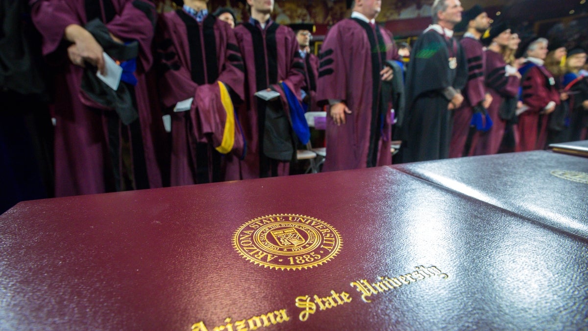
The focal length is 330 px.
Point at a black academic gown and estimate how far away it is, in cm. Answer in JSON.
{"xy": [431, 96], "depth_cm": 275.9}
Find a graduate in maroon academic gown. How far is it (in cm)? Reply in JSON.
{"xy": [473, 84], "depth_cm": 299.6}
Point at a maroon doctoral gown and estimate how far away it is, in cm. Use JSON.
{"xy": [200, 82], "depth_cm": 213.9}
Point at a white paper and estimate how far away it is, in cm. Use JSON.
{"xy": [110, 72], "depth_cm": 168.5}
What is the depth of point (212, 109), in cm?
195.4
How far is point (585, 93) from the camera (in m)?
4.16
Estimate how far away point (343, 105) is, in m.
2.47
